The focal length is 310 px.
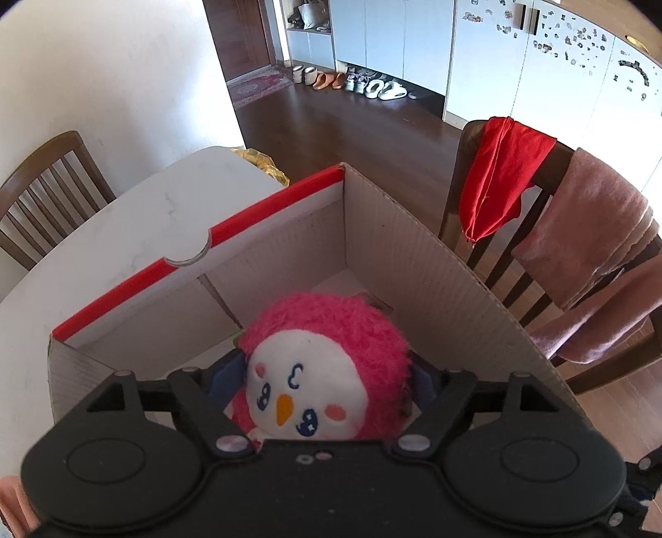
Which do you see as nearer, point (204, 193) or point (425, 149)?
point (204, 193)

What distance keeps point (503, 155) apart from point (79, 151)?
0.964 m

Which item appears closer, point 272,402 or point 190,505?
point 190,505

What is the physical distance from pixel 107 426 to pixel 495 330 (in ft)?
0.474

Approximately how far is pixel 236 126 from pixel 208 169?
0.865 metres

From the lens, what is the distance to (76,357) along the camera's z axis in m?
0.129

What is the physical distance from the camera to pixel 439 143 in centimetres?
144.7

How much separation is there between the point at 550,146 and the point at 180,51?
39.39 inches

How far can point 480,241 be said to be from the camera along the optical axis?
0.479 meters

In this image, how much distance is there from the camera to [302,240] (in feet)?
0.616

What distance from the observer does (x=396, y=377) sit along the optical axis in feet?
0.368

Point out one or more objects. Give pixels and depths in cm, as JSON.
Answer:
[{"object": "pink plush toy", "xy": [331, 356], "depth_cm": 11.0}, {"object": "open cardboard box", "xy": [435, 265], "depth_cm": 13.9}, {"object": "white marble table", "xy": [124, 224], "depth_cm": 30.0}]

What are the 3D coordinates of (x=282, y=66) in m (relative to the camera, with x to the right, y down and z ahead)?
(-0.370, -1.846, 2.155)

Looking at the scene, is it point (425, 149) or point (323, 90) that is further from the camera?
point (323, 90)

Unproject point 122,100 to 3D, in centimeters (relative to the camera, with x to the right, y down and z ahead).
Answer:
(-62.2, -55.6, 66.5)

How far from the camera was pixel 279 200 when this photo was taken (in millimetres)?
152

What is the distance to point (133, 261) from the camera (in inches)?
10.55

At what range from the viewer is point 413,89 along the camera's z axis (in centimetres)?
159.2
